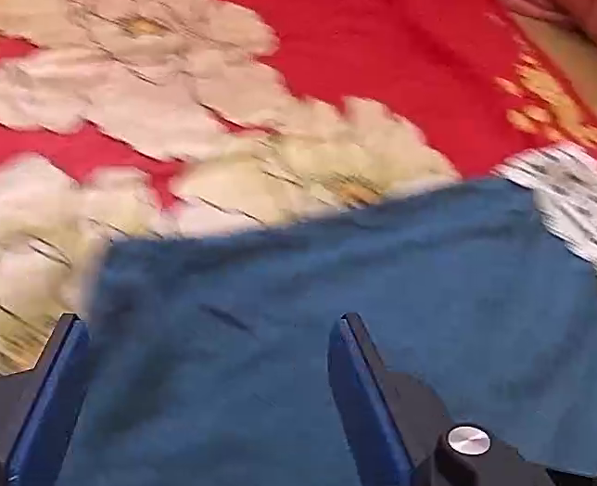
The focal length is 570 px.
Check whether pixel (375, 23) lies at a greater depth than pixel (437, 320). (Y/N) Y
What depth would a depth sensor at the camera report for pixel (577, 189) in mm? 302
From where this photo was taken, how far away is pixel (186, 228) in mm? 216
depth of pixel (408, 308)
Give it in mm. 208
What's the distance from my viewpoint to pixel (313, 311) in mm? 192
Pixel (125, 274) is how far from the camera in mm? 170
